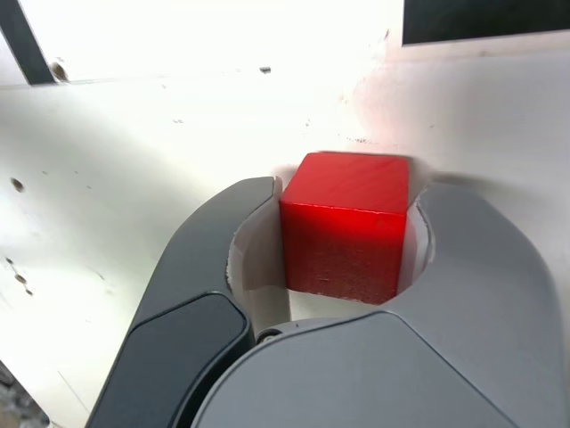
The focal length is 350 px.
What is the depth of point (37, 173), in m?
0.220
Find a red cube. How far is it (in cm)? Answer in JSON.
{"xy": [346, 223], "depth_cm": 11.0}
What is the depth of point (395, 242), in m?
0.107
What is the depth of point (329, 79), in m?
0.134
